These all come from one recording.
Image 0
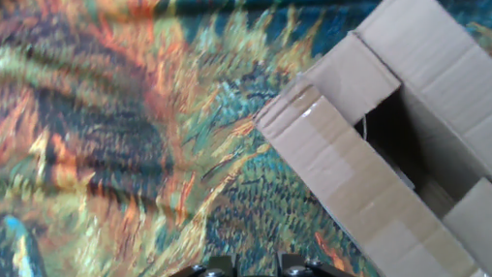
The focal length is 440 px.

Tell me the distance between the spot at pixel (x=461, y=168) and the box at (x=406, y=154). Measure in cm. Best guess: 9.7 cm.
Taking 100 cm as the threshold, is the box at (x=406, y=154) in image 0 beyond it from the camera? No
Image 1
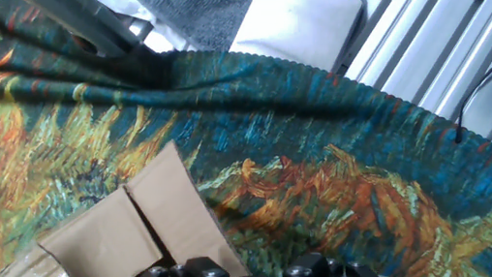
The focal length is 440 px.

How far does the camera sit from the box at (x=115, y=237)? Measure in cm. Looks like 30.5 cm.
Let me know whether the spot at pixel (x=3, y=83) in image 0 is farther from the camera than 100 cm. No
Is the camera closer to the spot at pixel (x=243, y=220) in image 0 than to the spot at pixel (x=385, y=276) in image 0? No
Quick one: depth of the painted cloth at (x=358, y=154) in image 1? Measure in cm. Roughly 43.3 cm.
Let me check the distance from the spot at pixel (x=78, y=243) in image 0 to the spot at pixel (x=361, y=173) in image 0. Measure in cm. Roughly 32.8 cm.
